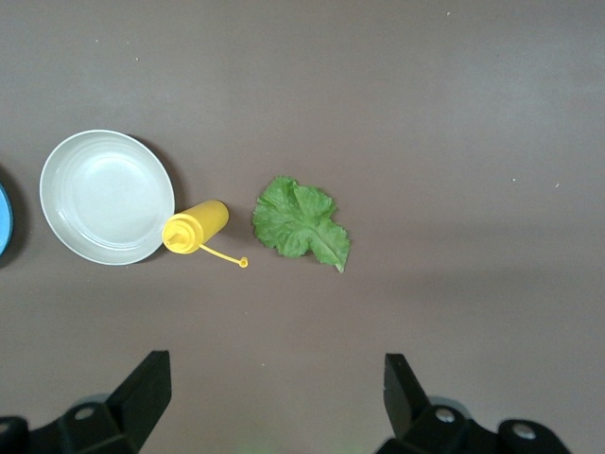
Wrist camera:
**Question:** how far forward along the gripper's axis is the lettuce leaf relative to the finger tips
**Answer:** About 38.5 cm.

**Question:** Is the arm lined up on the lettuce leaf, give or take 3.8 cm? Reply YES or NO.
**Answer:** YES

